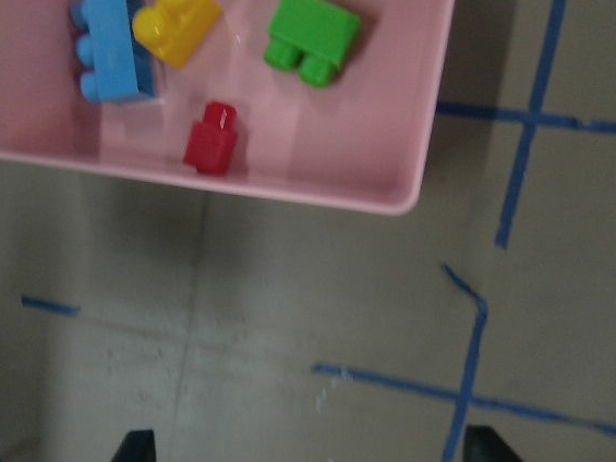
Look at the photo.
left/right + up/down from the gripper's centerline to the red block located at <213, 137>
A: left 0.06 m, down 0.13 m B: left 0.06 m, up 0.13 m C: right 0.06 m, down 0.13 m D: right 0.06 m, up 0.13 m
B: left 0.06 m, up 0.13 m
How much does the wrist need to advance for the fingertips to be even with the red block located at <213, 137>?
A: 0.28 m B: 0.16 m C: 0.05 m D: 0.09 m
A: 0.28 m
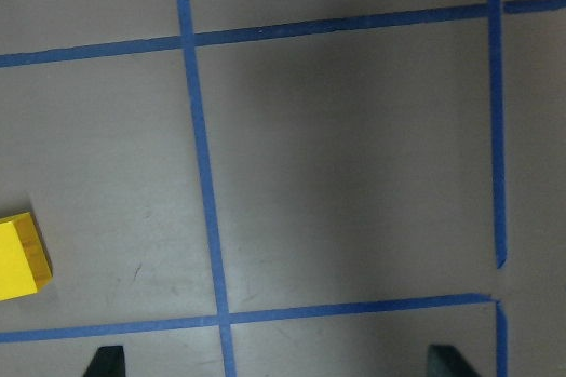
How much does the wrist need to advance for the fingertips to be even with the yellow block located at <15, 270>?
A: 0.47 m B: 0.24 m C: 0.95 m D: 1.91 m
B: 0.24 m
